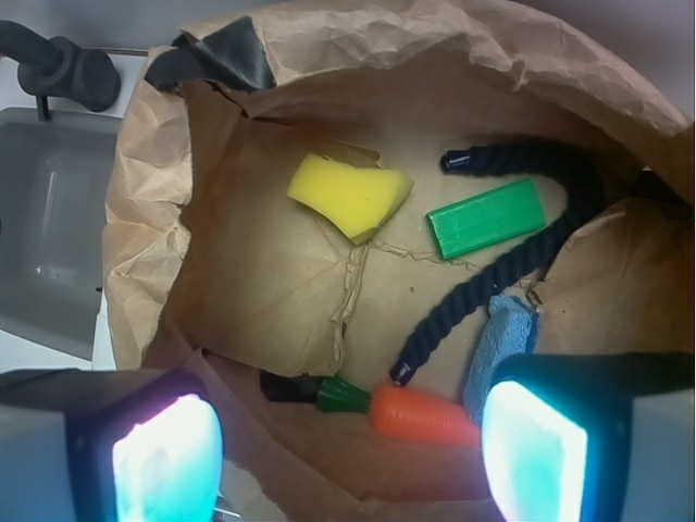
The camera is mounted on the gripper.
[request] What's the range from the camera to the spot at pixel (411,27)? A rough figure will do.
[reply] about 4 in
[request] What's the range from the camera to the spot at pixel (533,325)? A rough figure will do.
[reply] about 7 in
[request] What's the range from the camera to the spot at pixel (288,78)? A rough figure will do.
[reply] about 5 in
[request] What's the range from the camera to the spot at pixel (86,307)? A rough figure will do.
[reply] about 11 in
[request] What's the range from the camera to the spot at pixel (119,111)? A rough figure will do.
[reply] about 10 in
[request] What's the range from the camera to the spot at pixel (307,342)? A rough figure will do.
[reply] about 9 in
